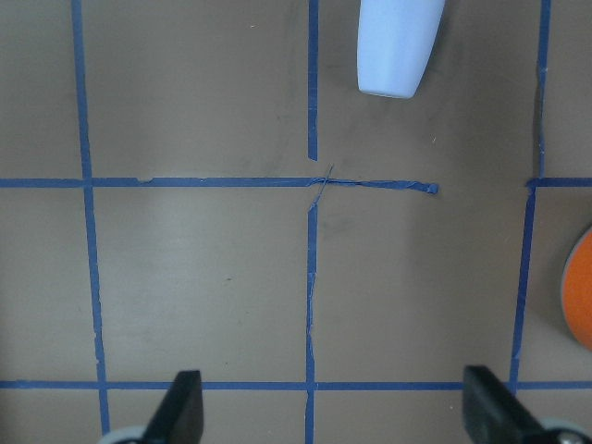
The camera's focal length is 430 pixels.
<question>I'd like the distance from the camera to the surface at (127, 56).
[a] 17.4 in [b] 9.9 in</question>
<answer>[a] 17.4 in</answer>
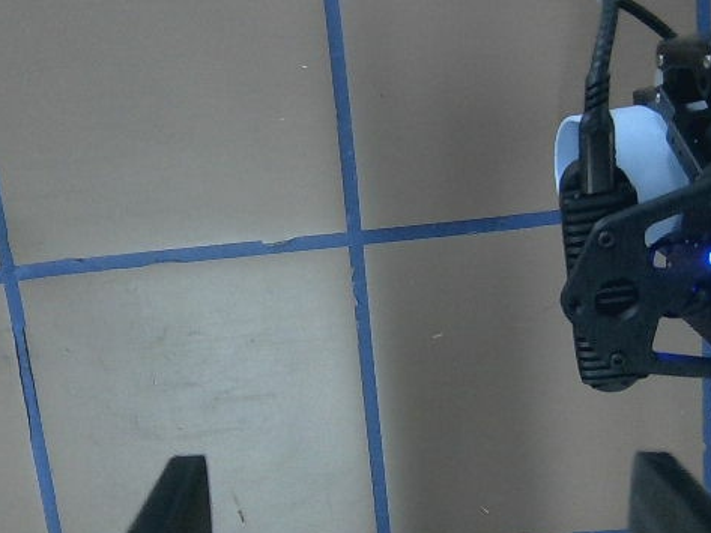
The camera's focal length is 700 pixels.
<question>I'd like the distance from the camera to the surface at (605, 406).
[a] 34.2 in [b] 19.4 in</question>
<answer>[b] 19.4 in</answer>
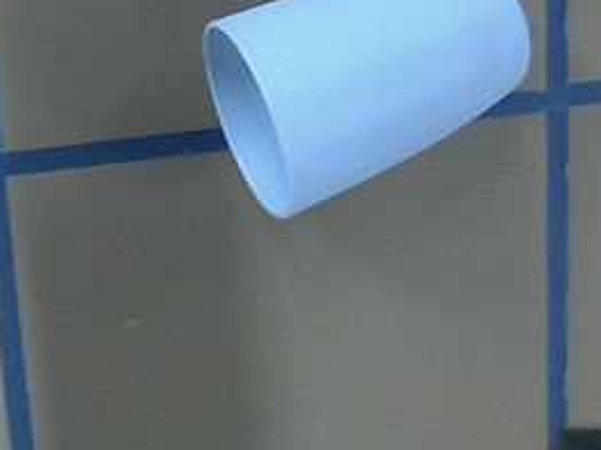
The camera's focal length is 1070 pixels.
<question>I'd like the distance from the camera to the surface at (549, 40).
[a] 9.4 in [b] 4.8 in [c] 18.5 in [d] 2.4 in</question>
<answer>[c] 18.5 in</answer>
